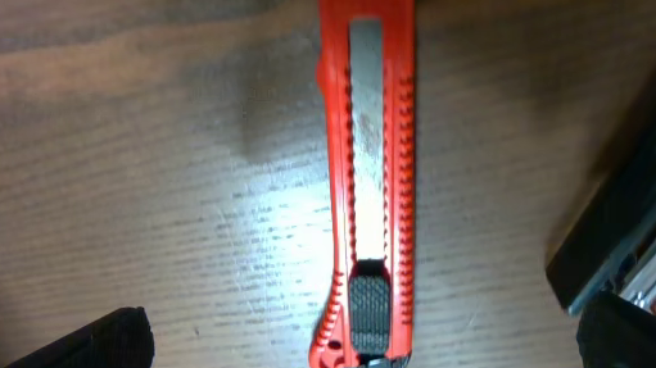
Prompt: How far must the jaws travel forward to reach the level of the orange box cutter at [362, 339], in m? No need to be exact. Reply in plain English.
Response: The orange box cutter lies ahead of the gripper tips, along the gripper axis, by 0.04 metres.

Prompt: pointing at the orange box cutter: required horizontal and vertical move
Answer in m. No need to be exact. Reply in plain English.
Response: The in-plane displacement between the gripper axis and the orange box cutter amounts to 0.00 metres to the right and 0.04 metres down.

